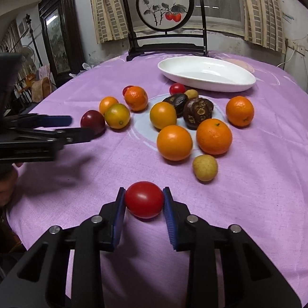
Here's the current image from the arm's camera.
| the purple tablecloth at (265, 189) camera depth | 0.12 metres |
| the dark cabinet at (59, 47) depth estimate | 1.07 metres |
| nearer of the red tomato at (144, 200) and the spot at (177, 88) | the red tomato at (144, 200) |
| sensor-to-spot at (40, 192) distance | 0.14 metres |
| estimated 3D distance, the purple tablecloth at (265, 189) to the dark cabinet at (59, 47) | 1.97 metres |
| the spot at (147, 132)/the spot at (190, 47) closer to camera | the spot at (147, 132) |
